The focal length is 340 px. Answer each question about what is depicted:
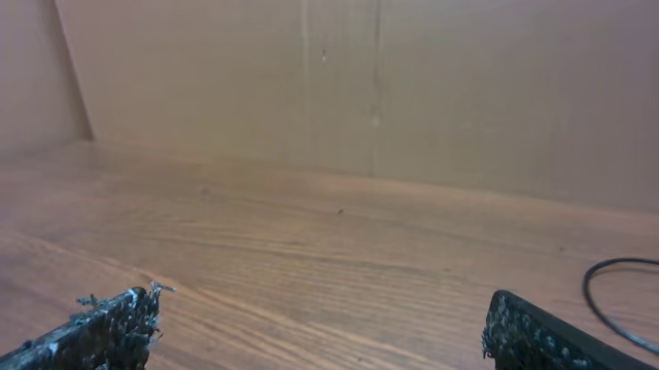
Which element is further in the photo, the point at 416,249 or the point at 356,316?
the point at 416,249

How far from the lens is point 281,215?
0.530 metres

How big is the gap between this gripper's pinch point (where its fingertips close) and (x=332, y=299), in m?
0.279

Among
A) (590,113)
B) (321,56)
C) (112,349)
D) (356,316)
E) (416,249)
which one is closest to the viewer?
(112,349)

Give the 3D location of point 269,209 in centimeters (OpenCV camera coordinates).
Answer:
(-9.4, 4.2, 54.9)

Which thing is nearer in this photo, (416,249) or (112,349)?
(112,349)

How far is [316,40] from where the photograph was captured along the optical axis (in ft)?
1.991

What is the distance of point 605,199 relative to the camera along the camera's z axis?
0.526 metres

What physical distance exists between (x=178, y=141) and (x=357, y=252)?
599mm

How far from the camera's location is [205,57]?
0.708 metres

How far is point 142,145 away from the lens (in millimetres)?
885

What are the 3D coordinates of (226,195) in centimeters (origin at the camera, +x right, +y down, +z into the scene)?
(-18.1, 2.2, 59.9)

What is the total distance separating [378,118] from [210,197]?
1.099ft

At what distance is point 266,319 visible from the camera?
33.5 centimetres

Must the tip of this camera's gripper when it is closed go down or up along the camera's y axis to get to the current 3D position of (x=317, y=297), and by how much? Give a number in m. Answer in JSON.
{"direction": "down", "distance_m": 0.089}

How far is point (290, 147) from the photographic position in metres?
0.712

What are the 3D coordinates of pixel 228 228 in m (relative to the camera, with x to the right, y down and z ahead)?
(-0.146, 0.067, 0.495)

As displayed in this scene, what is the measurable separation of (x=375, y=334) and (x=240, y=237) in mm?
240

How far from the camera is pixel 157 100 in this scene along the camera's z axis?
0.807 meters

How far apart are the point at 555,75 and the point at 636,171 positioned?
0.190 meters

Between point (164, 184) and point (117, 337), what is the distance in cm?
64.3

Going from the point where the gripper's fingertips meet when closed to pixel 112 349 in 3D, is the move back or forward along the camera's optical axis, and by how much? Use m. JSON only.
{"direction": "back", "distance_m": 0.021}

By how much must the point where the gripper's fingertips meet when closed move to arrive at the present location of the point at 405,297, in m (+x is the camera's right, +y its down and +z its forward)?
(0.084, 0.088, 0.264)

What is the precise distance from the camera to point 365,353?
0.297 meters

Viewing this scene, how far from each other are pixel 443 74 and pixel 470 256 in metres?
0.301

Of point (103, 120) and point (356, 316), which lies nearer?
point (356, 316)

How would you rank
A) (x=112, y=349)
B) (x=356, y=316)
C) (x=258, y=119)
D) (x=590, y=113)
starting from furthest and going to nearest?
(x=258, y=119), (x=590, y=113), (x=356, y=316), (x=112, y=349)
